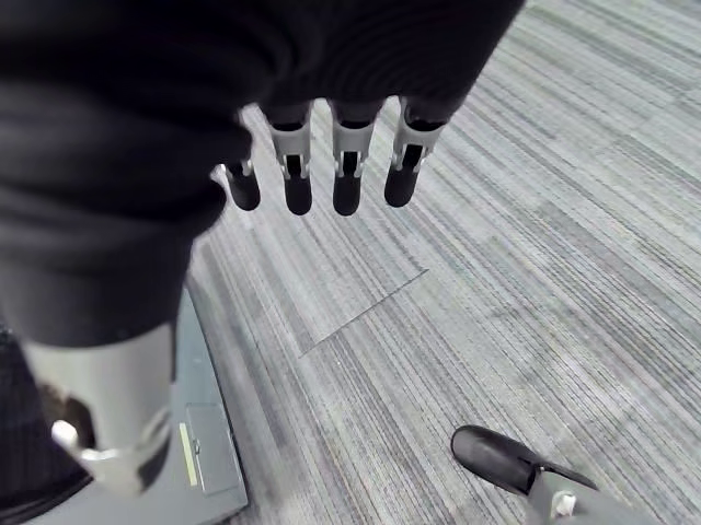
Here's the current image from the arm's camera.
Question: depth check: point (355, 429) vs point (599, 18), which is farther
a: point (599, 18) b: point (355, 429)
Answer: a: point (599, 18)

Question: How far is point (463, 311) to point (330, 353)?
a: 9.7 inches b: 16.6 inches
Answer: a: 9.7 inches

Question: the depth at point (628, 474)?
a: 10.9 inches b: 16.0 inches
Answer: b: 16.0 inches

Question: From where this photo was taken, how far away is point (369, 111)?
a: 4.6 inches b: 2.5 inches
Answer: a: 4.6 inches

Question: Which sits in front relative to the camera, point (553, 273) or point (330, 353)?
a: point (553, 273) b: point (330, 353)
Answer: a: point (553, 273)

